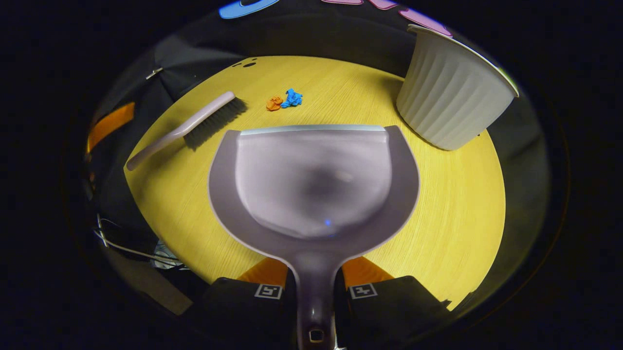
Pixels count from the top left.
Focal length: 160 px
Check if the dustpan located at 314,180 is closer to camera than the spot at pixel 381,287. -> no
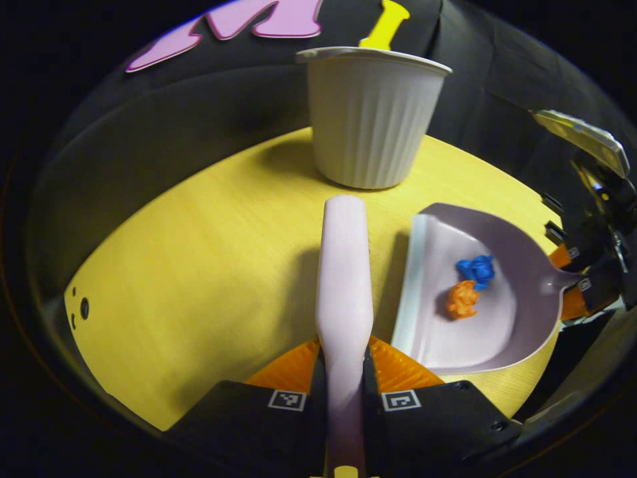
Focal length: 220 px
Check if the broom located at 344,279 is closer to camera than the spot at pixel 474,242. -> yes
